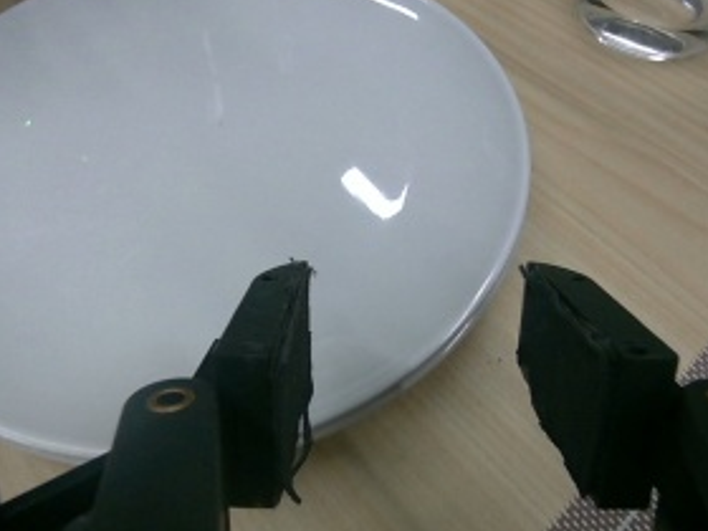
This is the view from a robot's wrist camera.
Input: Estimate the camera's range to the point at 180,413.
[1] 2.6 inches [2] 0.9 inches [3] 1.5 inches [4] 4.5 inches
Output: [1] 2.6 inches
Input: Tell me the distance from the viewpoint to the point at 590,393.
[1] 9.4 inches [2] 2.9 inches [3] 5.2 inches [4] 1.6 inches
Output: [2] 2.9 inches
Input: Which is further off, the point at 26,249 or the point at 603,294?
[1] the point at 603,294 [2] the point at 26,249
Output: [2] the point at 26,249
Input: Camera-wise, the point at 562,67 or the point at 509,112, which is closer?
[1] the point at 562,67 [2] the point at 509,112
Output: [2] the point at 509,112
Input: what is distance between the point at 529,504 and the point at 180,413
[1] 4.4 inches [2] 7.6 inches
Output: [1] 4.4 inches
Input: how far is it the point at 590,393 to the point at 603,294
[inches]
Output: 0.7 inches
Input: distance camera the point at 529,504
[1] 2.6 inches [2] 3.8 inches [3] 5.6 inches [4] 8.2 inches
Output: [3] 5.6 inches
